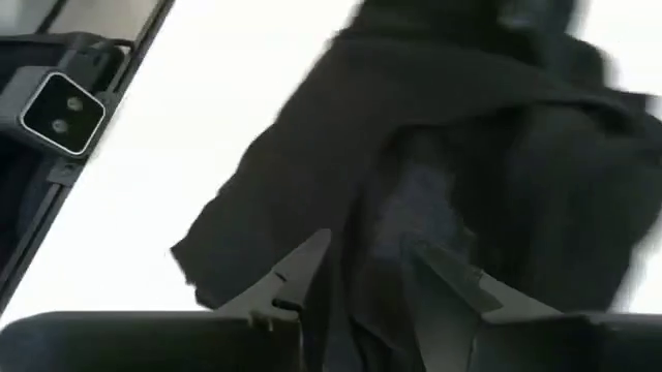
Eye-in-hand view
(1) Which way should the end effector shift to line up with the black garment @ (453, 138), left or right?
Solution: Right
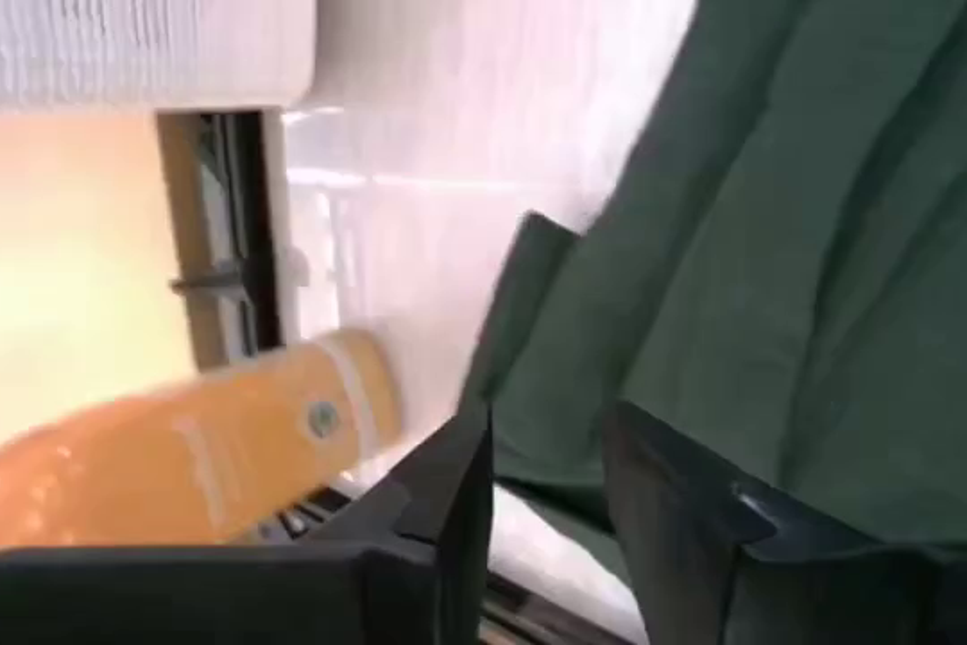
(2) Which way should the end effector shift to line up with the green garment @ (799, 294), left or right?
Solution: Right
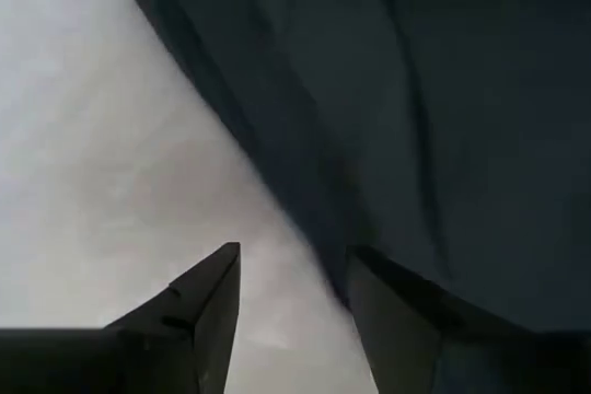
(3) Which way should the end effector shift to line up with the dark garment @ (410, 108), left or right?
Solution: Right
